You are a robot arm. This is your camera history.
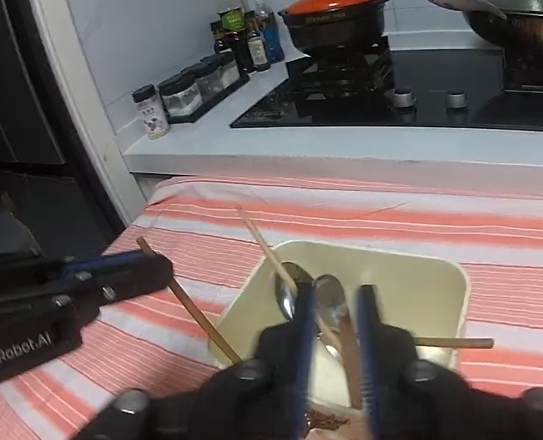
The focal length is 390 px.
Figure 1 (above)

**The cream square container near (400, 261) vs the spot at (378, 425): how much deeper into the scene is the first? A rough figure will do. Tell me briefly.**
The cream square container near (400, 261) sits 8 inches further back.

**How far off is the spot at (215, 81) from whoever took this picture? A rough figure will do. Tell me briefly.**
Around 35 inches.

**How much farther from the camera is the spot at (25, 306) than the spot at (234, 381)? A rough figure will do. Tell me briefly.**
The spot at (25, 306) is farther by 2 inches.

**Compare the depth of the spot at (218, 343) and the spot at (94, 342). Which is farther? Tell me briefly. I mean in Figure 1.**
The spot at (94, 342) lies farther out.

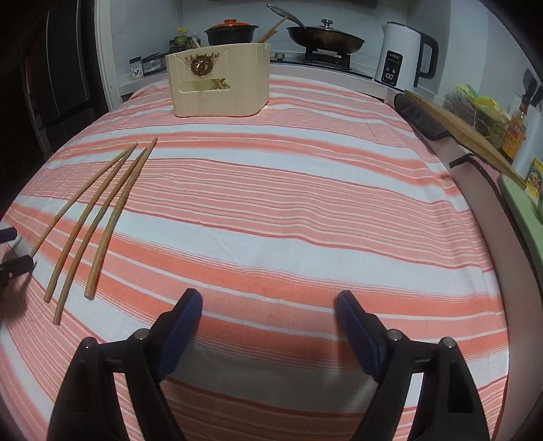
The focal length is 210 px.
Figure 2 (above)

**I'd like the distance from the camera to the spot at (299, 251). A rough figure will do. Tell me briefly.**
It's about 5 inches away.

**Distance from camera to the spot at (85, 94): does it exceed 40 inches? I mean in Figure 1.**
no

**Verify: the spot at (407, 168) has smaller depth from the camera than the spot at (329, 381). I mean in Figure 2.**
no

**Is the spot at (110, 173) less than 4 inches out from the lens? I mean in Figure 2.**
no

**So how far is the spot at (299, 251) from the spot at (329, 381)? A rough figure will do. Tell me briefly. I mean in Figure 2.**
3 inches

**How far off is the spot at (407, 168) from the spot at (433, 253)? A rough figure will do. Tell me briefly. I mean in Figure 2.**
Around 5 inches.

